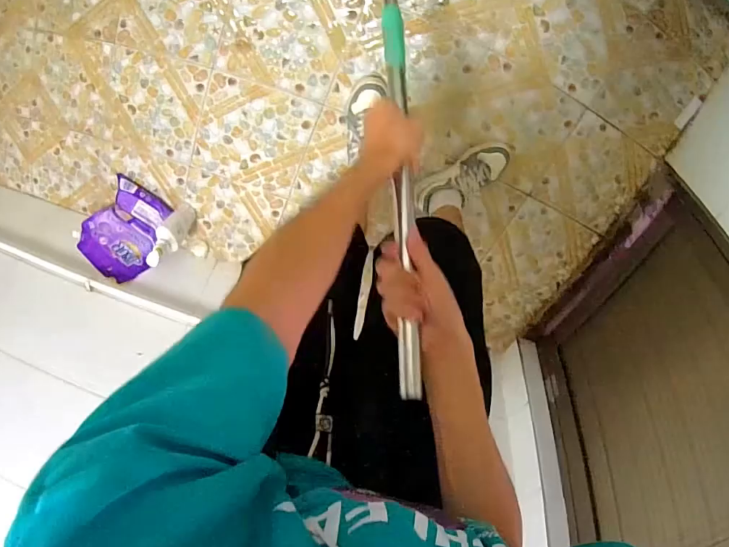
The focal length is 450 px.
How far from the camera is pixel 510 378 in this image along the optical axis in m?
1.345

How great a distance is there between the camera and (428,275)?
46.4cm

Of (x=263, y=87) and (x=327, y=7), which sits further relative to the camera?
(x=263, y=87)

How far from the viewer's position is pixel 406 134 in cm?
48.8

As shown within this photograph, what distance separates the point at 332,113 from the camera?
1.025 meters

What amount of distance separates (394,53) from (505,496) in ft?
1.794

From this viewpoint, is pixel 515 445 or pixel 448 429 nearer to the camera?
pixel 448 429

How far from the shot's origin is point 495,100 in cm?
97.7

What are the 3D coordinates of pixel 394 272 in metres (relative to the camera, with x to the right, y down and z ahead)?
(0.032, -0.001, 0.470)

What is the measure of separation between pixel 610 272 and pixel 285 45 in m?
1.095

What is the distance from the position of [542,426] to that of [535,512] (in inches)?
11.02

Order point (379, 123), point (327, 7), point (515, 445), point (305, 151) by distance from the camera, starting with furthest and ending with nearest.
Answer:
point (515, 445)
point (305, 151)
point (327, 7)
point (379, 123)

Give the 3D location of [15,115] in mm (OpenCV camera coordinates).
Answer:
(-1050, -489, 970)

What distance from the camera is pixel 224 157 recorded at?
1.104 m

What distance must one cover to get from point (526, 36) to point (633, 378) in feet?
2.997

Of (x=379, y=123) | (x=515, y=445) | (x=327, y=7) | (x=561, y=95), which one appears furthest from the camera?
(x=515, y=445)

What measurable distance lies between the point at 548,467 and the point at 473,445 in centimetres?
87.0

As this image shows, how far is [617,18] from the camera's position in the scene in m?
0.783

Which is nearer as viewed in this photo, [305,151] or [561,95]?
[561,95]

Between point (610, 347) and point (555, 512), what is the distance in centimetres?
49.7

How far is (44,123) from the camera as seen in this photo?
99.4cm

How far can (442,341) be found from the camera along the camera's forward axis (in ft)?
1.460

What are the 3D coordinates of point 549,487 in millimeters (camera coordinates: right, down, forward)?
(511, 584, 1041)
